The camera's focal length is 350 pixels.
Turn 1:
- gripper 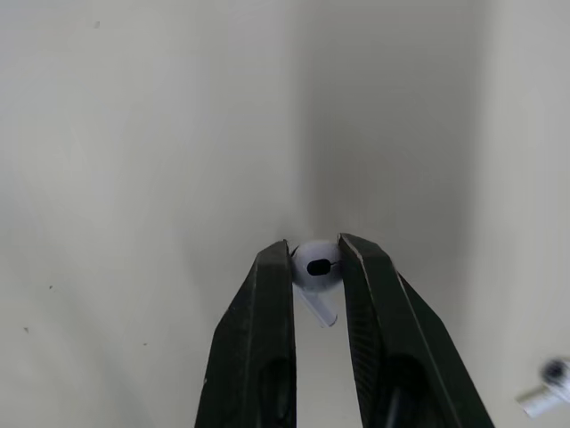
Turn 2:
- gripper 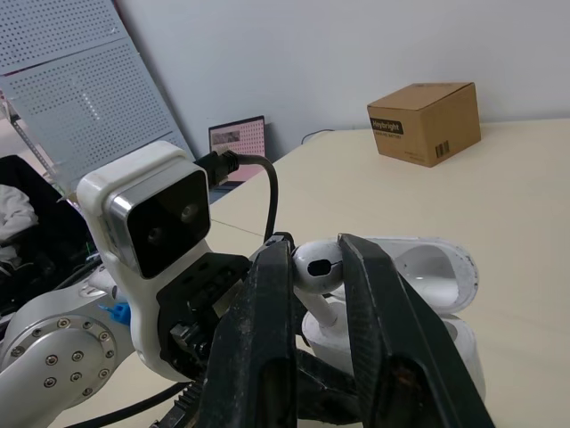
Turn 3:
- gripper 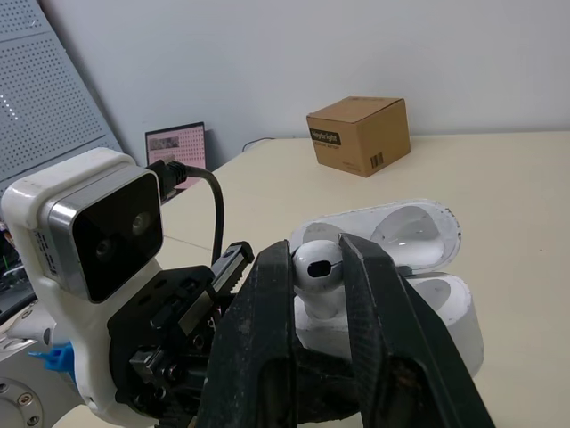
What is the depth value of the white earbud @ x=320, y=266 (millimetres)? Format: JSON {"estimate_mm": 94}
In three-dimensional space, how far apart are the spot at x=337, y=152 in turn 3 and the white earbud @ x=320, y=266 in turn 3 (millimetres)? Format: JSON {"estimate_mm": 512}
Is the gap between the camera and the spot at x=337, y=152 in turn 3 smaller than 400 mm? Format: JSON {"estimate": false}
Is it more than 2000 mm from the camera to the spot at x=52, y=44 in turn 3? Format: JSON {"estimate": false}
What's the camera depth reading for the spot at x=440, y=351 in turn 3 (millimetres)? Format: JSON {"estimate_mm": 61}
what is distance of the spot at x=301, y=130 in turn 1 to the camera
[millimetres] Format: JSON {"estimate_mm": 98}
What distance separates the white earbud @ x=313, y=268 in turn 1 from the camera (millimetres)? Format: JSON {"estimate_mm": 95}
